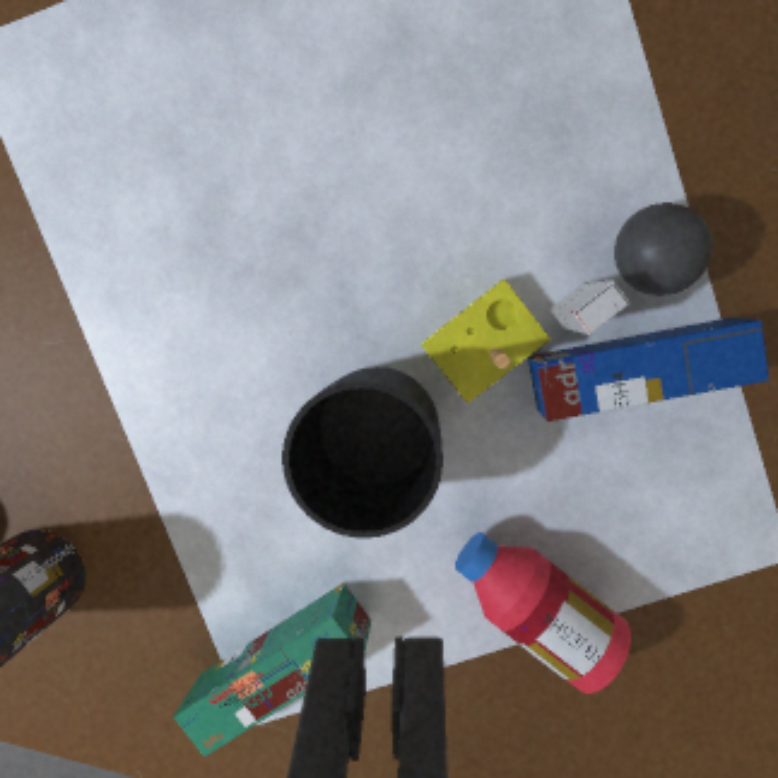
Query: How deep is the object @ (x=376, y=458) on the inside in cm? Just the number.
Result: 7.9
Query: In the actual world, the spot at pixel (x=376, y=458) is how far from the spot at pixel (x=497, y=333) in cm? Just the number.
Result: 12.1
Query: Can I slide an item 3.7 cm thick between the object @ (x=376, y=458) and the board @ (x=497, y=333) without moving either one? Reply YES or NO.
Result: NO
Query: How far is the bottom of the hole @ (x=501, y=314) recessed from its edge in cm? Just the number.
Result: 0.7
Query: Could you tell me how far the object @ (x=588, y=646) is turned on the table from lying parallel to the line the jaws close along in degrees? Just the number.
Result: 39
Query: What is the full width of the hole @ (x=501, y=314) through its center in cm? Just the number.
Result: 2.0
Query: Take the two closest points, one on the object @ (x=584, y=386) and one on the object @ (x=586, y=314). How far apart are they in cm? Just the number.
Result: 1.4
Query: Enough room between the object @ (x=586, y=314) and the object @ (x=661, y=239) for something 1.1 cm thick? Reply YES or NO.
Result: YES
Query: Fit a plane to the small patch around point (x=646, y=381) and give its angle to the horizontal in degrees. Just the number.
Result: 0
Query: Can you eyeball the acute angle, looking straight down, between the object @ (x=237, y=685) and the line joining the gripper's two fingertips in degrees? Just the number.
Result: 33
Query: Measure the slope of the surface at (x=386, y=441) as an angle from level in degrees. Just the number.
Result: 0
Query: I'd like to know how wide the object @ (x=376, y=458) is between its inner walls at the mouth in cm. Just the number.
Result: 8.3
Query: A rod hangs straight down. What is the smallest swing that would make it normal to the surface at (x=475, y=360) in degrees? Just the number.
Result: 1
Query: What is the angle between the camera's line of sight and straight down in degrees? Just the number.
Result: 11
